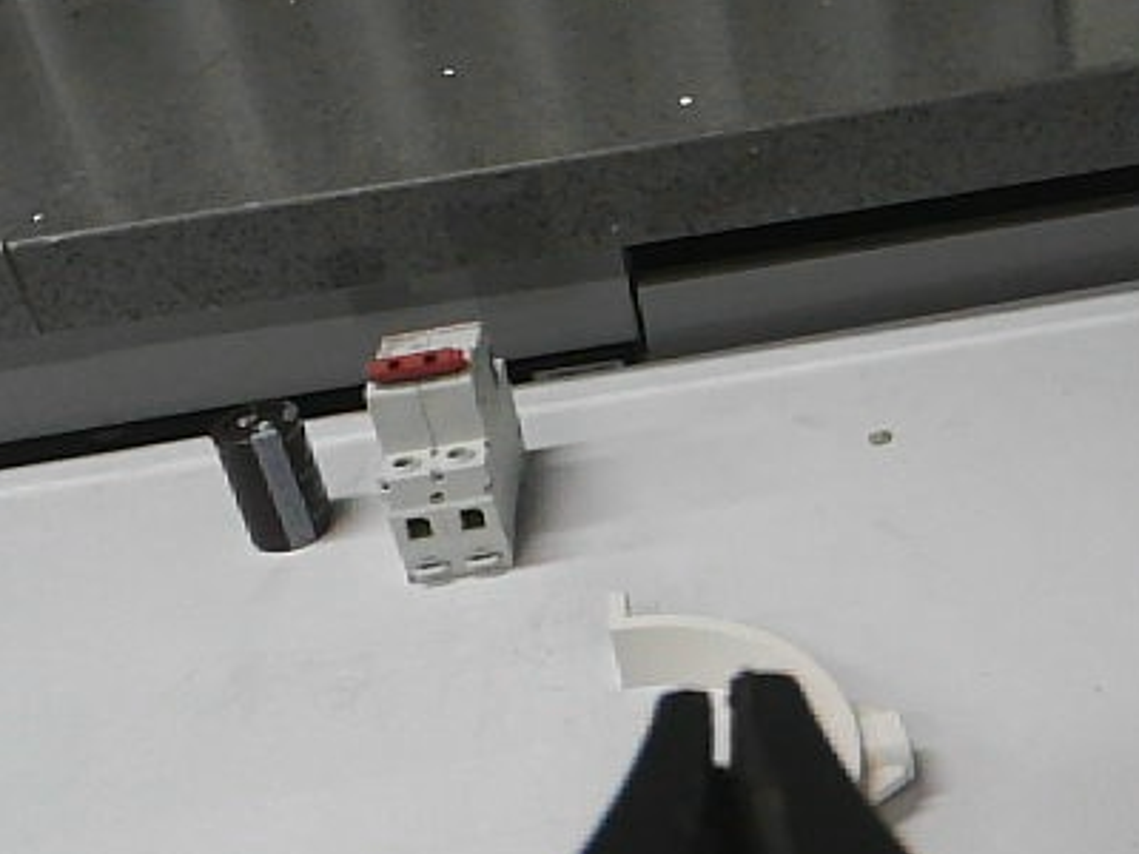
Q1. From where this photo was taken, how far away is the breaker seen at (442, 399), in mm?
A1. 448 mm

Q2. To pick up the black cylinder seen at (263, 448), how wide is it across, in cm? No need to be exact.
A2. 3 cm

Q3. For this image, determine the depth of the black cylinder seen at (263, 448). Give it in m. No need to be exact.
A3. 0.48 m

